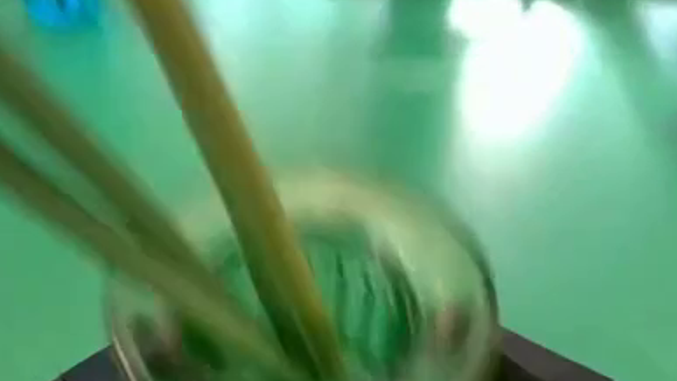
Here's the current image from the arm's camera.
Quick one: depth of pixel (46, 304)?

Estimated at 22.2 cm.

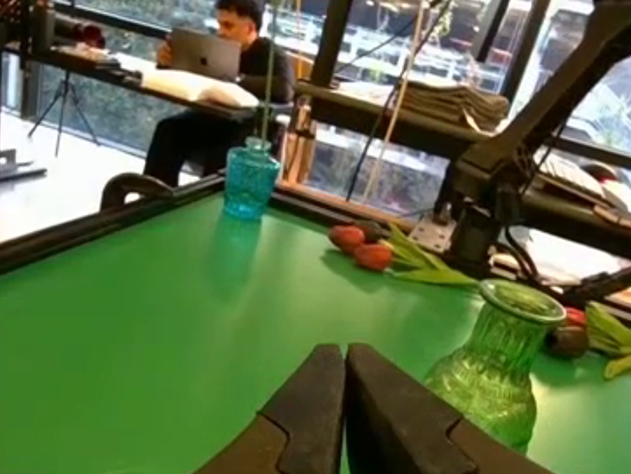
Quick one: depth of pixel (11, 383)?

Estimated at 35.2 cm.

